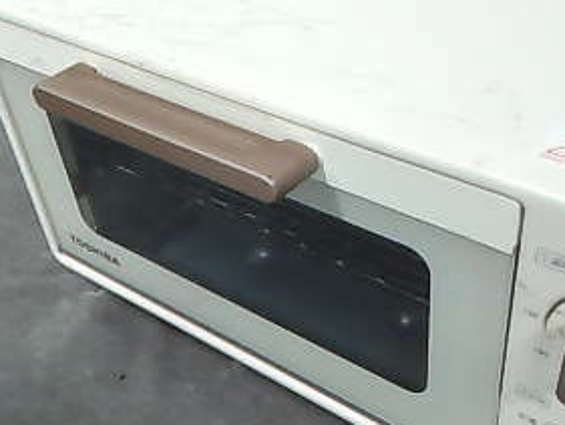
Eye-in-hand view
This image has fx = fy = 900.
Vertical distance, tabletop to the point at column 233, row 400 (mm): 0
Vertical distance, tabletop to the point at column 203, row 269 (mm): 60
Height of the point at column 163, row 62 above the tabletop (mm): 201
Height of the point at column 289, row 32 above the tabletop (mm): 202
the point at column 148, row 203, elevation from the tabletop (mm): 76
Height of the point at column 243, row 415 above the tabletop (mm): 0
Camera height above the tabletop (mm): 394
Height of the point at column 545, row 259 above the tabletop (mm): 176
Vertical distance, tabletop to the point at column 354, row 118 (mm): 201
